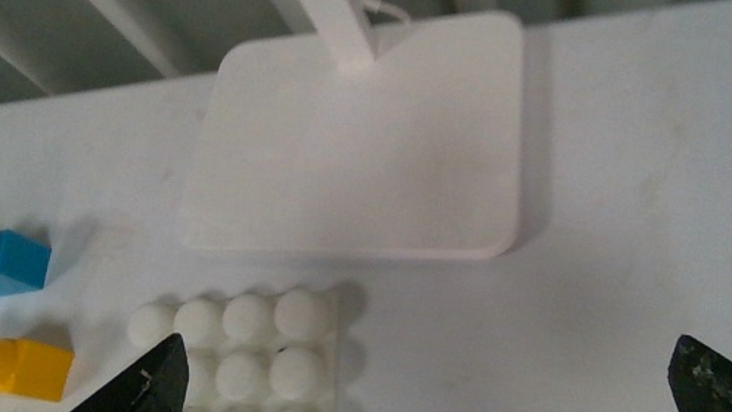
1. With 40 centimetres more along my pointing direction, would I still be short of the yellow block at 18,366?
No.
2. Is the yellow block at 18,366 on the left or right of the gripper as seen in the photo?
Left.
